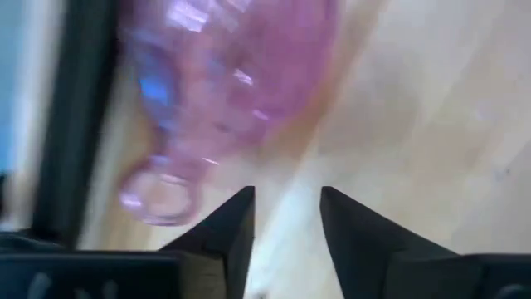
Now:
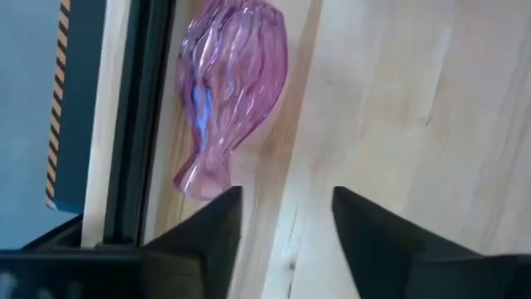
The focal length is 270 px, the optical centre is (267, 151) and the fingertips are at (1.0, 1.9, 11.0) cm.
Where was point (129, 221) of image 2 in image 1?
[60, 218]
